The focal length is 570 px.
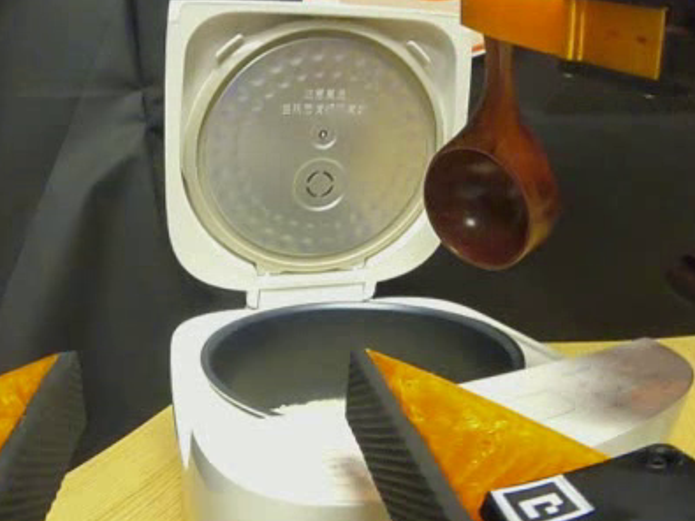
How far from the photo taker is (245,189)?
1.360ft

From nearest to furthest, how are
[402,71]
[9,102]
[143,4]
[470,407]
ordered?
[470,407] → [402,71] → [9,102] → [143,4]

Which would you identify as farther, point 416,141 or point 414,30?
point 416,141

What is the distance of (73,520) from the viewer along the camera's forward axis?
33.1cm

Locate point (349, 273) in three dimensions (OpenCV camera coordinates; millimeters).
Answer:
(2, 13, 476)

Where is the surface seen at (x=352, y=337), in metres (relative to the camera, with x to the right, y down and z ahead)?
(0.006, 0.073, 0.467)

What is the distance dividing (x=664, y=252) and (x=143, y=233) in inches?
25.82

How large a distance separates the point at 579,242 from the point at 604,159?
0.11 meters

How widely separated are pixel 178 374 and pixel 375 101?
0.26 m

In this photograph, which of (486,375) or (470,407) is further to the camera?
(486,375)

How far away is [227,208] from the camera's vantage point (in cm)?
41.7

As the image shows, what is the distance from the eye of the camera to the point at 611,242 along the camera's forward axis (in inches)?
23.68

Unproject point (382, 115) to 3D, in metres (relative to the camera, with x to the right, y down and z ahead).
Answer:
(0.029, -0.124, 0.419)

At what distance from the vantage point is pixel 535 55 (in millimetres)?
526

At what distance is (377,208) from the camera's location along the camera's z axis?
0.46m

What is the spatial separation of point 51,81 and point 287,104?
0.40m

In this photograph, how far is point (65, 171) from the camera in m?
0.62

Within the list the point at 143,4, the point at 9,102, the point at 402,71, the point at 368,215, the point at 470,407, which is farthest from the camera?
the point at 143,4

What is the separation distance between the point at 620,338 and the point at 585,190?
235mm

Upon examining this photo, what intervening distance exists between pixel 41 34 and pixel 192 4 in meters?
0.39

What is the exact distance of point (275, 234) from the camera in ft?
1.45

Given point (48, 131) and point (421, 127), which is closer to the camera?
point (421, 127)

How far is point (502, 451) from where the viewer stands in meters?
0.11
